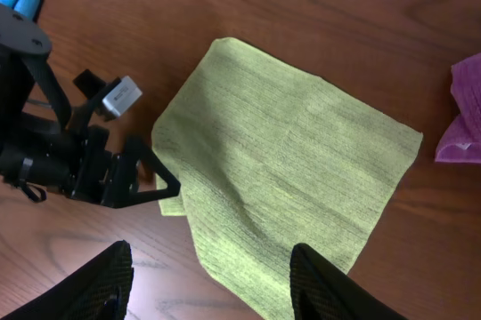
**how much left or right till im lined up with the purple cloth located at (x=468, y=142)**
29.6 cm right.

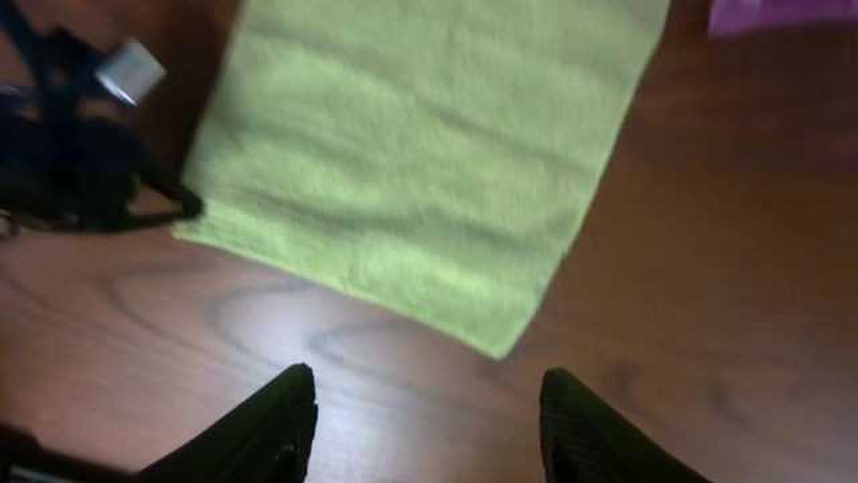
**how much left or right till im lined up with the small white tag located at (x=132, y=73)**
19.6 cm left.

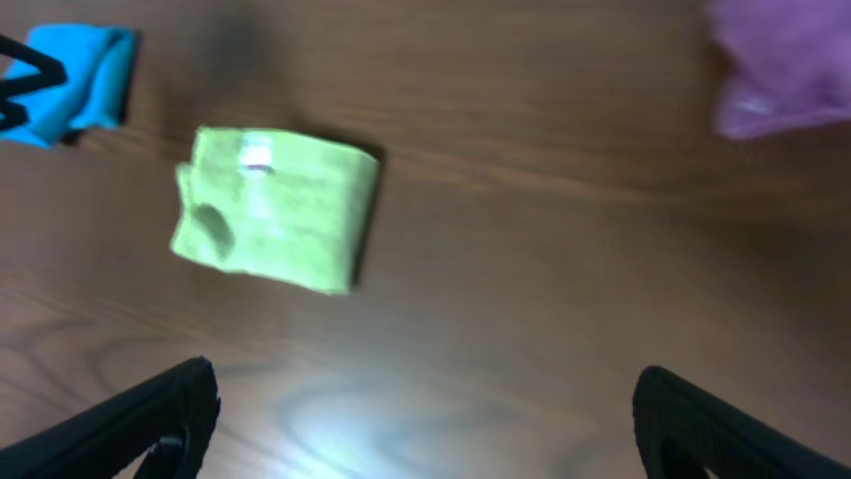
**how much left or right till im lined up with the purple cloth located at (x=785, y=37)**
28.3 cm right.

